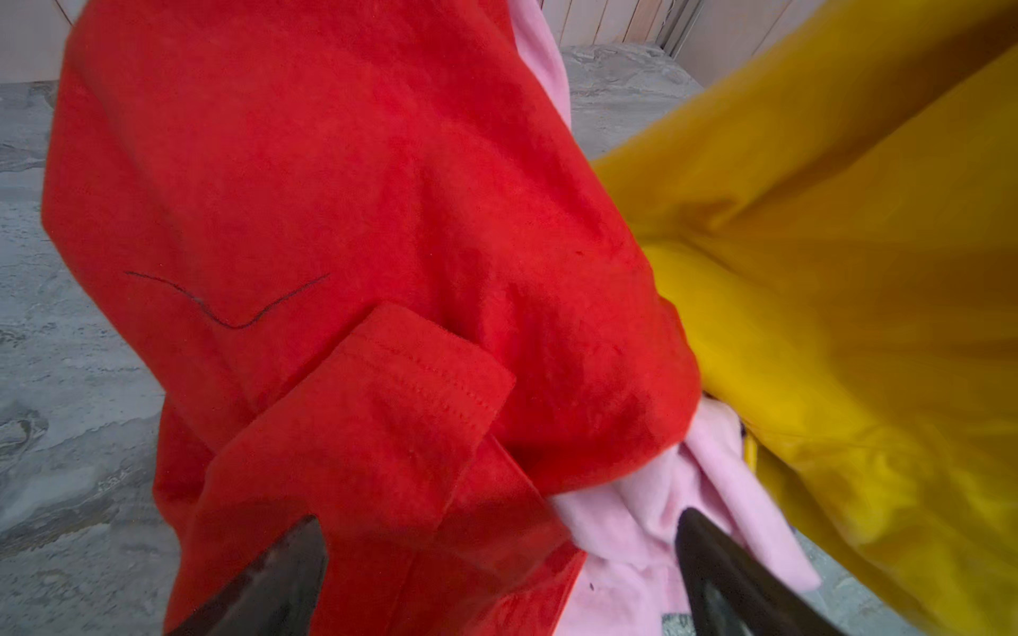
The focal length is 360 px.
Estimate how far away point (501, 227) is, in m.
0.12
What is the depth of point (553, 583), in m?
0.16
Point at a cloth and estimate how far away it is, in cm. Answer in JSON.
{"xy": [631, 537], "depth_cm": 13.9}
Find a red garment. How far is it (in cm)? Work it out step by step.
Position in the image: (309, 162)
Edges: (109, 318), (676, 318)
Span in pixels = 676 - 109 = 567 px
Real span ≈ 19.4 cm
Distance from the camera = focal length · real span / span in pixels = 360 · 19.4 / 567 = 12.3 cm
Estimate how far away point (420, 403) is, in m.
0.10
